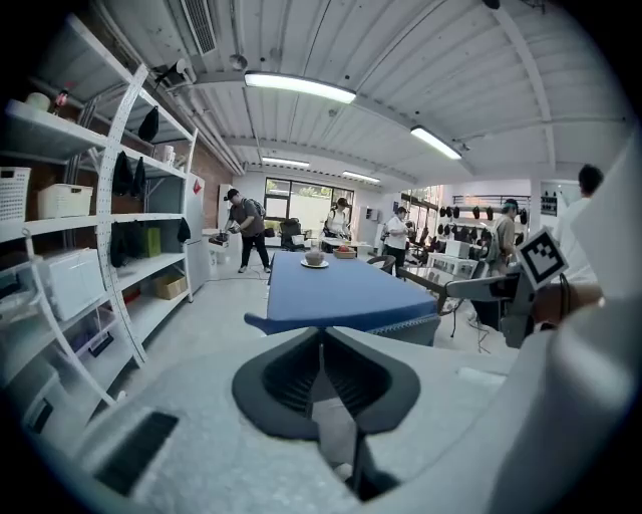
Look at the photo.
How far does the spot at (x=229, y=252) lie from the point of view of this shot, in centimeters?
That's 346.6 cm.
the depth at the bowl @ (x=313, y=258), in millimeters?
Approximately 791 mm.
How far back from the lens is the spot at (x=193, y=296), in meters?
Its depth is about 1.604 m.
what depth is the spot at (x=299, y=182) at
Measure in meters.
Maybe 5.015 m.
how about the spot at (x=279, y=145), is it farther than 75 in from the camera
Yes.
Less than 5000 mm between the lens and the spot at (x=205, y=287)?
Yes.
